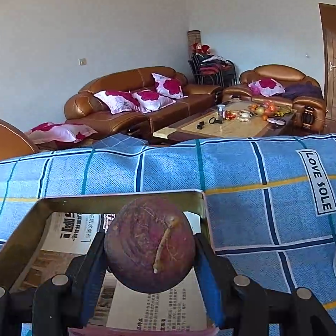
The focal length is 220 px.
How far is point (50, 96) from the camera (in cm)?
220.5
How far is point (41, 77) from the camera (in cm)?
205.1
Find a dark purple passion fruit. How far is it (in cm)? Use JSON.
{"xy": [150, 245], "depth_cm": 9.0}
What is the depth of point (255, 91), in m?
2.705
